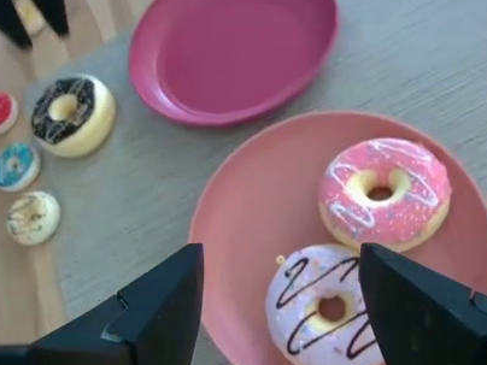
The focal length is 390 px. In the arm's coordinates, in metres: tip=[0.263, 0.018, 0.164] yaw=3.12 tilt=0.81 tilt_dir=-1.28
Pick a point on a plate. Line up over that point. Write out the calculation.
Plate: pixel (229, 235)
Spot straight below the gripper: (343, 320)
Error right in the image: about -0.078 m
Error up in the image: about 0.063 m
Image right, in the arm's axes = (cos(yaw), sin(yaw)) = (cos(3.12), sin(3.12)) = (-1.000, 0.022)
Image up, in the arm's axes = (-sin(yaw), cos(yaw)) = (-0.022, -1.000)
Move = error right * image right + error up * image up = -0.078 * (-1.000, 0.022) + 0.063 * (-0.022, -1.000) = (0.077, -0.065) m
Target = tip + move = (0.263, 0.018) + (0.077, -0.065) = (0.340, -0.047) m
Length of the move = sqrt(0.077^2 + (-0.065)^2) = 0.101 m
Lined up already (within 0.02 m)? 0.101 >= 0.02, so no
